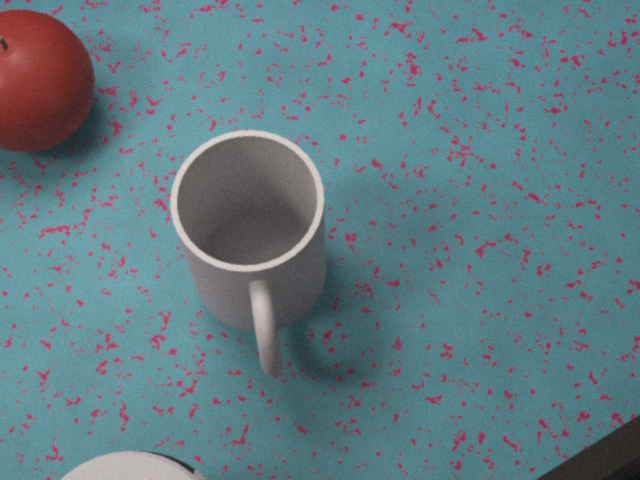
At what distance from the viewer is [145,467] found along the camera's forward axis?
50.5cm

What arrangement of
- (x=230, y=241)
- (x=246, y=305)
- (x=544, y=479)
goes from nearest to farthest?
(x=544, y=479) < (x=246, y=305) < (x=230, y=241)

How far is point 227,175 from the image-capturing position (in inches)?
23.66

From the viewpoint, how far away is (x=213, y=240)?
644 mm

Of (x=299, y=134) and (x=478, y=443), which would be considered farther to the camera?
(x=299, y=134)

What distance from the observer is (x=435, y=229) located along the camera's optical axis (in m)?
0.649

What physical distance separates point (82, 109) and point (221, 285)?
14.1 centimetres

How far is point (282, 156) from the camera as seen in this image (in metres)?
0.578

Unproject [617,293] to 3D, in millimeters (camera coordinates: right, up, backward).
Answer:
(158, -28, -634)

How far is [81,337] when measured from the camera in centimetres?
63.0

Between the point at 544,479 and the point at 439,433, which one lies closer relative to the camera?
the point at 544,479

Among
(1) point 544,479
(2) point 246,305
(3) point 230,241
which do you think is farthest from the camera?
(3) point 230,241

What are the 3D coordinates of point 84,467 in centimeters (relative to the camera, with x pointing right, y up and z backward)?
(-10.0, -9.6, -50.5)

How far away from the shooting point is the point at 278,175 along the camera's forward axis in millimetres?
603

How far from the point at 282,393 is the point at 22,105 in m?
0.200

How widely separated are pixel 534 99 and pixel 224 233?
0.629ft

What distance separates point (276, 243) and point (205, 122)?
8.6 cm

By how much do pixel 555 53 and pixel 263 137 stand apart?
0.211m

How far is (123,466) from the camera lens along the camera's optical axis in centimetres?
50.5

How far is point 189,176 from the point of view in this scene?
0.568 m

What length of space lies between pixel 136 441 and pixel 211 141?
16.2 cm

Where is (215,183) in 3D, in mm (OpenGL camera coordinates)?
(-53, 28, -602)
